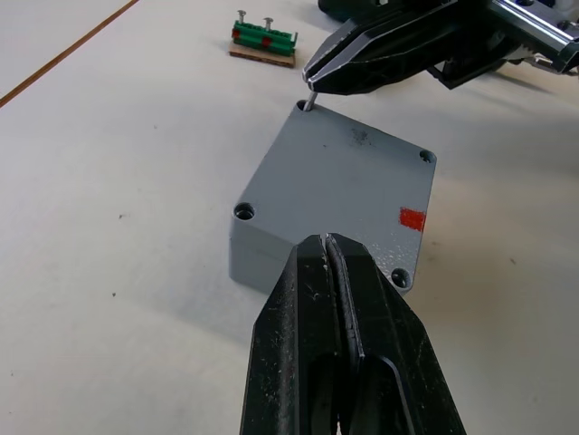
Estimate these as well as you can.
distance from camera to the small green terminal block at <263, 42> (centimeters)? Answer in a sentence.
The small green terminal block at <263, 42> sits 26.3cm from the camera.
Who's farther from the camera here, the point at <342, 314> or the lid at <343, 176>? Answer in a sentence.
Of the point at <342, 314> and the lid at <343, 176>, the one with the larger depth is the lid at <343, 176>.
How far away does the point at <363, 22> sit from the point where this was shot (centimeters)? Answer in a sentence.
Along the camera's viewing axis, the point at <363, 22> is 15.2cm out.
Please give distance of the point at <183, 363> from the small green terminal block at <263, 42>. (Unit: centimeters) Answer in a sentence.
The vector from the point at <183, 363> to the small green terminal block at <263, 42> has a length of 22.5cm.
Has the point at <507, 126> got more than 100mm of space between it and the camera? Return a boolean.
True
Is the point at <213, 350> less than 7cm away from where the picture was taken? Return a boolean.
False
